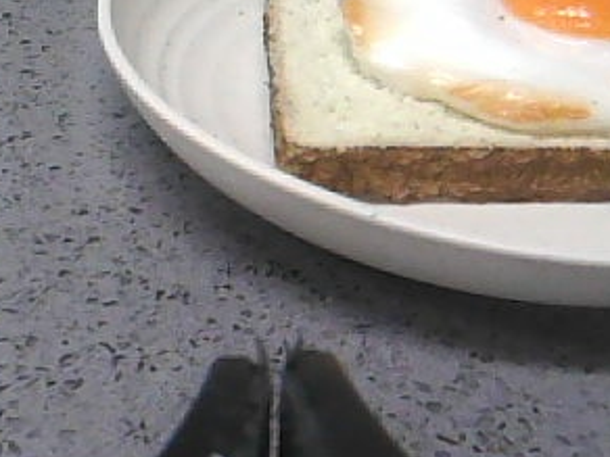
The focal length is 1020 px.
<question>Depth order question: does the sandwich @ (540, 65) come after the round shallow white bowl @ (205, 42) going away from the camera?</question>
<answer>no</answer>
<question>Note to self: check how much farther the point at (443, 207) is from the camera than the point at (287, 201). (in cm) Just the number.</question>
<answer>4.1</answer>
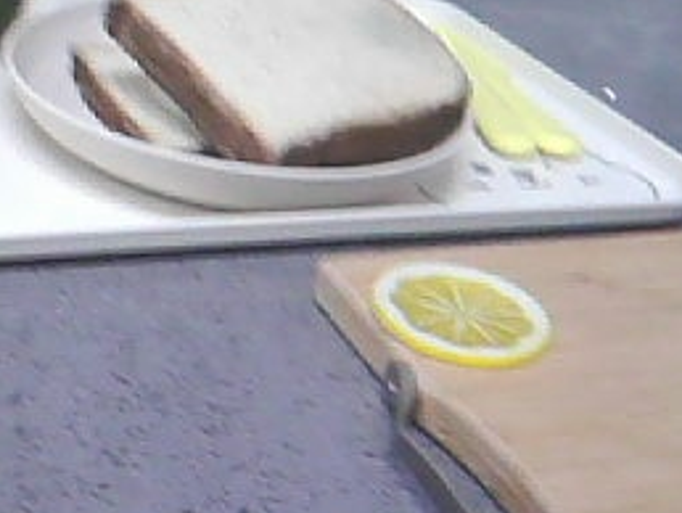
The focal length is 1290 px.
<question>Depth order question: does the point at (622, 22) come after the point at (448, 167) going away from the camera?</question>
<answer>yes</answer>
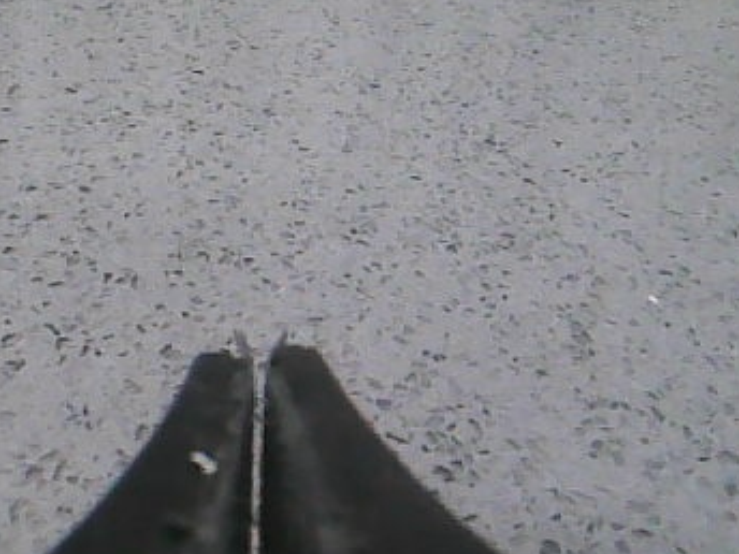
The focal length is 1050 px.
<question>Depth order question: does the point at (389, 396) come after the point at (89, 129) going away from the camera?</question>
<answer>no</answer>
